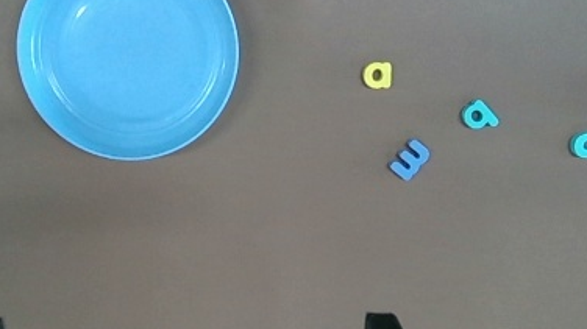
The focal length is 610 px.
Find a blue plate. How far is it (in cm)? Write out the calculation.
Location: (125, 33)
Opposite edges: (17, 49), (238, 49)
Size in the image = 238 - 17 = 221 px
Actual size ≈ 19.7 cm
Distance = focal length * actual size / size in the image = 610 * 19.7 / 221 = 54.4 cm
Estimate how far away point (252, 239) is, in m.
0.596
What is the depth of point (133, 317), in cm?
60.9
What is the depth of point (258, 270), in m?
0.601
